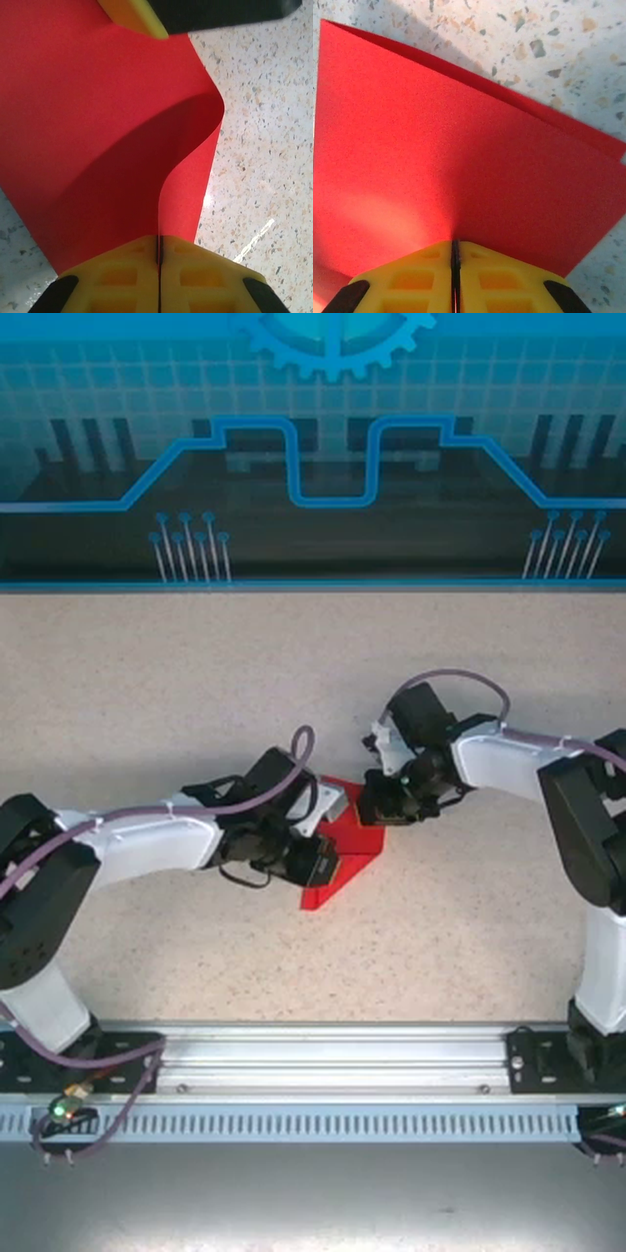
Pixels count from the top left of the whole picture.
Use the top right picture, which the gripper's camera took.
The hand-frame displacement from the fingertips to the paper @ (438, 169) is 0.6 cm left, 3.1 cm up and 0.7 cm forward.
